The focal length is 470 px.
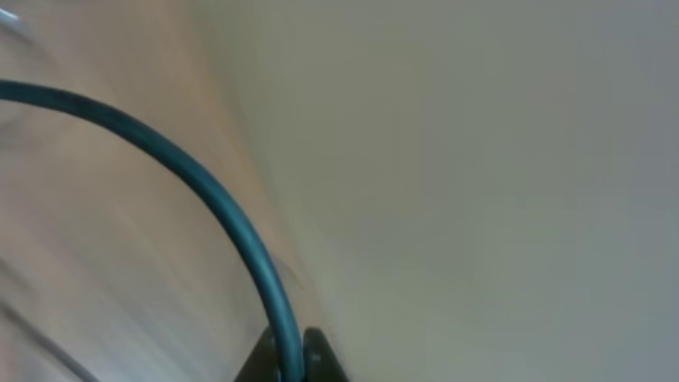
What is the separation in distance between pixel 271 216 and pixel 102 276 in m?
0.27

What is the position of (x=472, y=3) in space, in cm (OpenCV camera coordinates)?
(10.0, -14.2, 36.2)

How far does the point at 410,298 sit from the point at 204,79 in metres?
0.41

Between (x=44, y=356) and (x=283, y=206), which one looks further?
(x=283, y=206)

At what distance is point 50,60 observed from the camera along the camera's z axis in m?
0.39

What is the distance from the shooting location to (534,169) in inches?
17.47

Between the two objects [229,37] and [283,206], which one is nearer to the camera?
[229,37]

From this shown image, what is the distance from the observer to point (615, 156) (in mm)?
400

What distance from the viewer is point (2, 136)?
1.187ft

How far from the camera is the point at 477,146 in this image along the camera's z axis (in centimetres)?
45.3

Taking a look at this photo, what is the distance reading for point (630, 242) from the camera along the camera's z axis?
45.4 centimetres

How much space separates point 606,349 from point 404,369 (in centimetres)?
36.3

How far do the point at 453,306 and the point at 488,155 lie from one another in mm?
273

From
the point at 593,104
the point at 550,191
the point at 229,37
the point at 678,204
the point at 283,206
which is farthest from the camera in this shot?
the point at 283,206

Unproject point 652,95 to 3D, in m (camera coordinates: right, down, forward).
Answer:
(0.223, -0.069, 0.355)

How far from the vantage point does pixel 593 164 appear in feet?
1.36

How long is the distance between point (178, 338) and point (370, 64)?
38.6 centimetres

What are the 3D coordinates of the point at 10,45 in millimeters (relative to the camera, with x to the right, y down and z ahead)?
(-269, -119, 360)

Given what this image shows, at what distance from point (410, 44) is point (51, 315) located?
40.5 centimetres

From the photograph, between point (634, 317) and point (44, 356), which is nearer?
point (44, 356)

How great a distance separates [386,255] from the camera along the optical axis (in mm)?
638

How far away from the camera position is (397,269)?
2.128ft

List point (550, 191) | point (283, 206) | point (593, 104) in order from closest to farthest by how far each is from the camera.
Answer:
point (593, 104)
point (550, 191)
point (283, 206)
